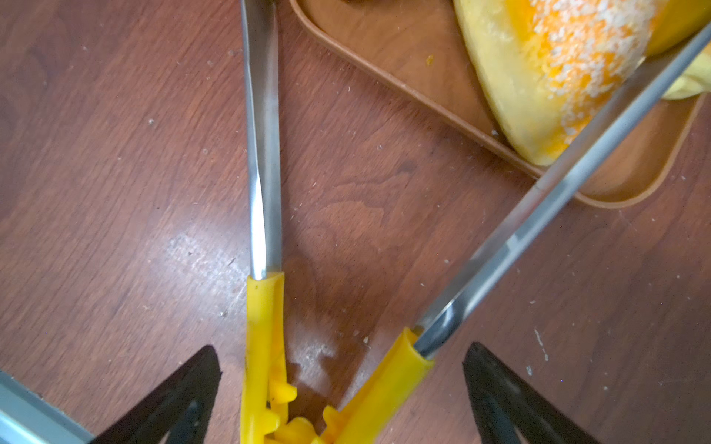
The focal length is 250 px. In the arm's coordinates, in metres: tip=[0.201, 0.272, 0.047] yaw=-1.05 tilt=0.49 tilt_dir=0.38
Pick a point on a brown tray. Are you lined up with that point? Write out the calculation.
Brown tray: pixel (386, 34)
Where the gripper would land: (340, 320)
Gap right in the image ≈ 0.024 m
Gap up in the image ≈ 0.146 m
Image right, in the arm's axes = (cos(yaw), sin(yaw)) = (cos(-1.05), sin(-1.05)) = (0.498, -0.867)
Image up, in the arm's axes = (-sin(yaw), cos(yaw)) = (0.867, 0.498)
Move = gap right × image right + gap up × image up = 0.024 × (0.498, -0.867) + 0.146 × (0.867, 0.498) = (0.139, 0.052) m
New position = tip + move = (0.201, 0.272) + (0.139, 0.052) = (0.340, 0.324) m
Distance to move = √(0.139² + 0.052²) = 0.148 m
Lined up (within 0.02 m)? 0.148 ≥ 0.02, so no
